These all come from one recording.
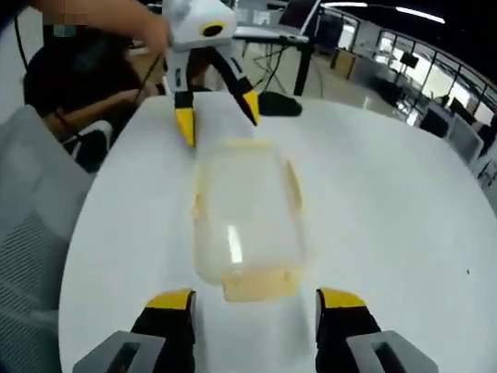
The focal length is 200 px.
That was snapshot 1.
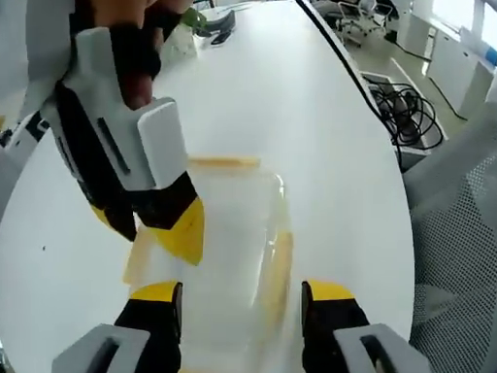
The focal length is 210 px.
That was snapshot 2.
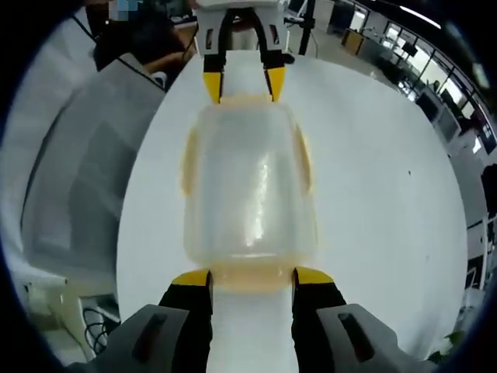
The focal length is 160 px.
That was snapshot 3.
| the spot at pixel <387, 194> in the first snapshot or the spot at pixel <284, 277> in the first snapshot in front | The spot at pixel <284, 277> in the first snapshot. |
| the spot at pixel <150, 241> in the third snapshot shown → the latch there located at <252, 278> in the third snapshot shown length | 162 mm. |
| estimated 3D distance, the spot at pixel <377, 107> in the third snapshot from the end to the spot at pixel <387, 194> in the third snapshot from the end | 3590 mm. |
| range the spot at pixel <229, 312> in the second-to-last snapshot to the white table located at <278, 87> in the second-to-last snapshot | 354 mm. |
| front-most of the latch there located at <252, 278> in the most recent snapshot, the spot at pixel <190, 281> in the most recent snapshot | The spot at pixel <190, 281> in the most recent snapshot. |
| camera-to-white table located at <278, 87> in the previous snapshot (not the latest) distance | 343 mm. |
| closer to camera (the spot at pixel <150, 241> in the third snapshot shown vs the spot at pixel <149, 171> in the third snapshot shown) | The spot at pixel <150, 241> in the third snapshot shown. |
